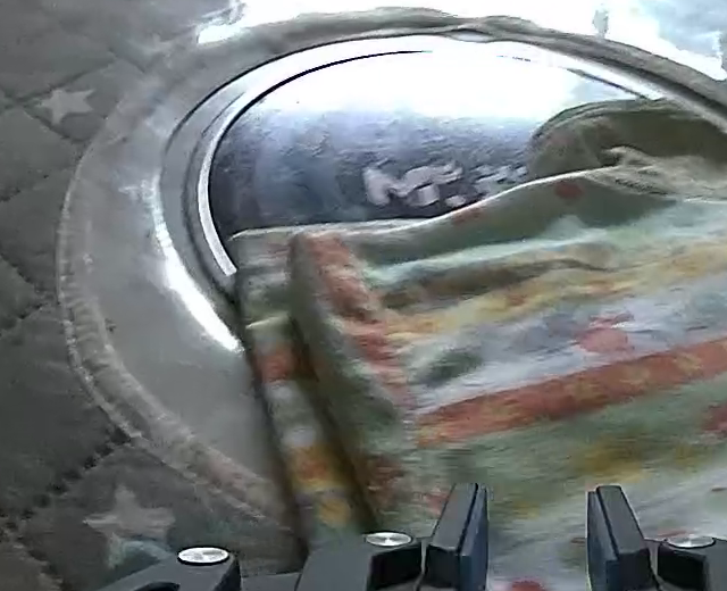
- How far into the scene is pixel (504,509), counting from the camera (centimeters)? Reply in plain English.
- From where the picture was taken, pixel (504,509) is about 17.0 cm away.
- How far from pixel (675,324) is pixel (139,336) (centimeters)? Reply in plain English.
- The distance separating pixel (139,336) and pixel (675,324) is roughly 14.4 cm.
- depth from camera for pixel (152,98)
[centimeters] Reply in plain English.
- The distance from the camera to pixel (152,98) is 32.6 cm.
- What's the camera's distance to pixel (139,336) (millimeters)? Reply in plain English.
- From the viewpoint of this photo, pixel (139,336) is 227 mm away.
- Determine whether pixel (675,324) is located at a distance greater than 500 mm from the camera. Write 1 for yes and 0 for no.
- 0
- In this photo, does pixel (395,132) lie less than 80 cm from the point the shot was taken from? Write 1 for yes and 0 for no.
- 1
